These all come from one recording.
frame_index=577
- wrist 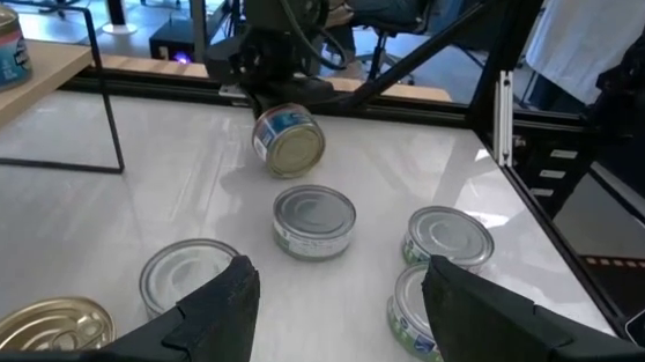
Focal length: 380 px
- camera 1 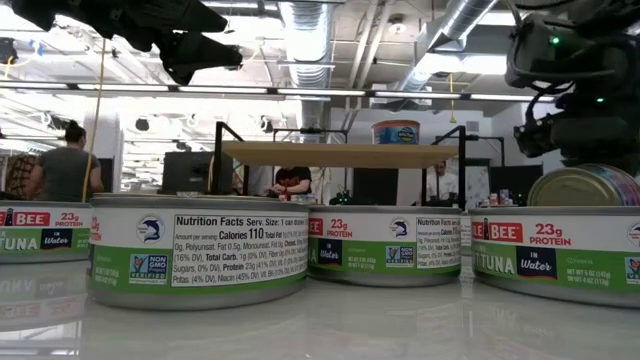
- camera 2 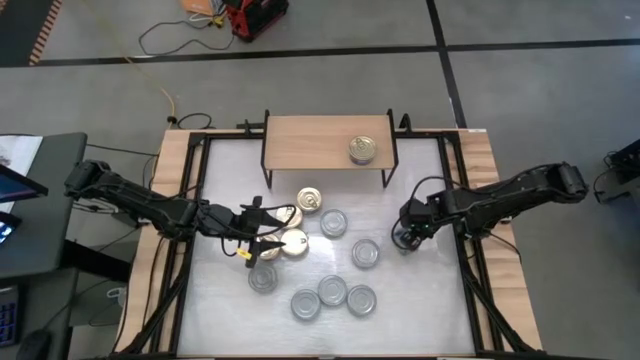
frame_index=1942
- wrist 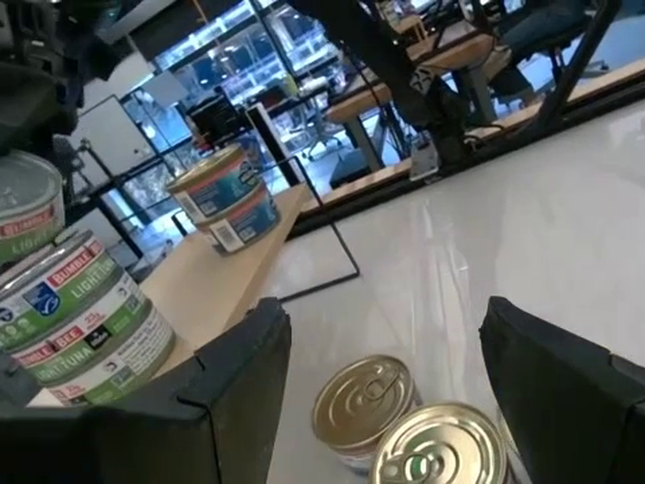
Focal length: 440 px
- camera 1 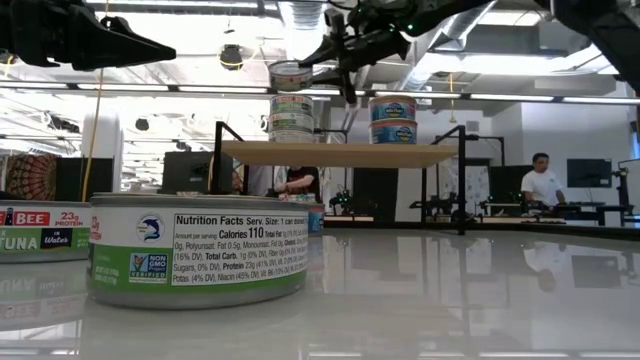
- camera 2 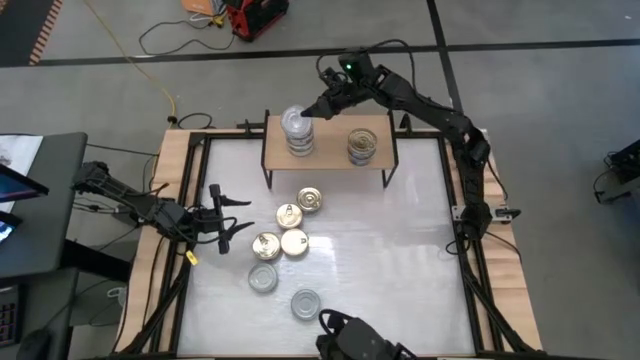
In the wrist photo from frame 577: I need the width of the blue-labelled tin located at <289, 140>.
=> 77 mm
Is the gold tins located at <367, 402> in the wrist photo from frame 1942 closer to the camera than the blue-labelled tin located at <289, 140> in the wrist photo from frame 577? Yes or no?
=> Yes
